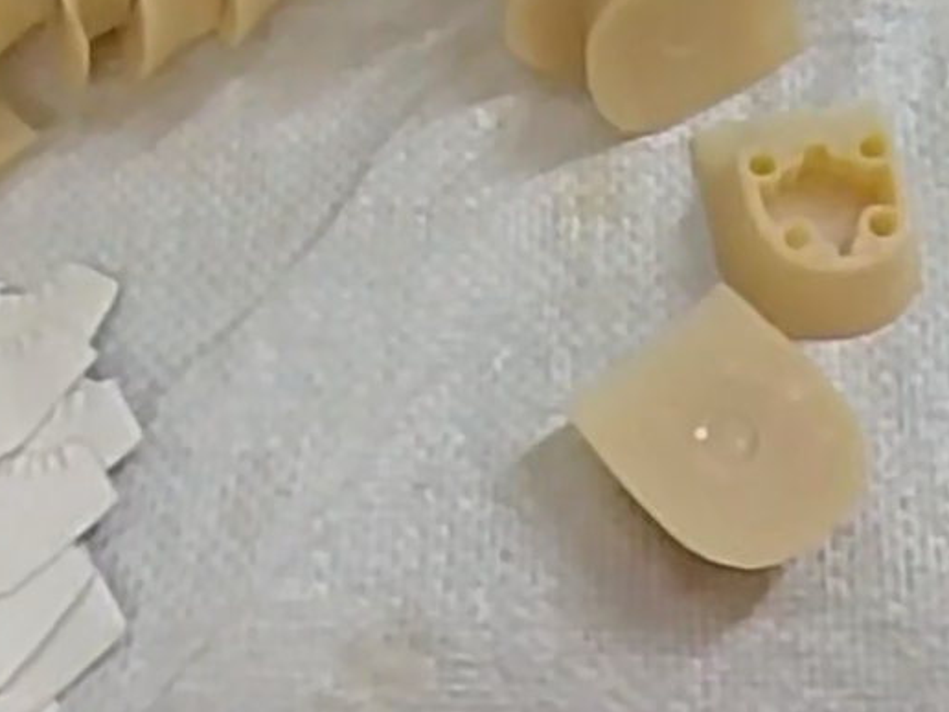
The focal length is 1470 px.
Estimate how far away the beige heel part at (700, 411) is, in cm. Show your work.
Edge pixels: (647, 341), (823, 545)
Real span ≈ 4.8 cm
Apparent span = sqrt((823 - 647)^2 + (545 - 341)^2) = 269 px
Depth = focal length * real span / apparent span = 1470 * 4.8 / 269 = 26.2 cm
